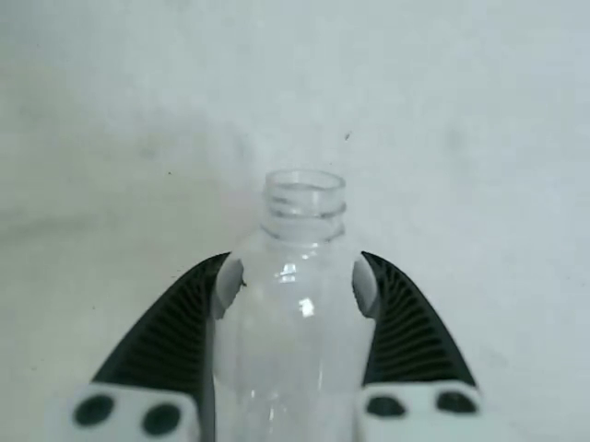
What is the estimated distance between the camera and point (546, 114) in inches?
5.77

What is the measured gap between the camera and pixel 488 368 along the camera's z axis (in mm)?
174

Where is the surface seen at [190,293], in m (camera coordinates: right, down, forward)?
(-0.030, 0.019, 0.112)

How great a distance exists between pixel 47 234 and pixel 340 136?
0.381 ft

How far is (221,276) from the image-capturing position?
0.122 m

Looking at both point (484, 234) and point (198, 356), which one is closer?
point (198, 356)

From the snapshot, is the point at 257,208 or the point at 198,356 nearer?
the point at 198,356

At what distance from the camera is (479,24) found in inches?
5.55

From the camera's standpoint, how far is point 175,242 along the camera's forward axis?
0.159 meters

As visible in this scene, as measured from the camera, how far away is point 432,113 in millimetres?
148

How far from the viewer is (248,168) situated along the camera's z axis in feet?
0.500

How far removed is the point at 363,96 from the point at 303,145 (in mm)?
27

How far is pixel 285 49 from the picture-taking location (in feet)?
0.468

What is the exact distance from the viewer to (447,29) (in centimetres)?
14.1

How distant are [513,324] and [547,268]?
0.086ft

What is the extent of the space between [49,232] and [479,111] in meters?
0.164

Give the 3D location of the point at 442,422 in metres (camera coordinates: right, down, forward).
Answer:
(0.025, 0.035, 0.074)

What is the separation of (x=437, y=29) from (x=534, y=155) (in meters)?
0.056

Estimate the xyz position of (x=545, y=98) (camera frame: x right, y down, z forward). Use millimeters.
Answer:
(85, -43, 145)

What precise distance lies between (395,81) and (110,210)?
0.114m

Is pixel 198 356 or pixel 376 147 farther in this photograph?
pixel 376 147
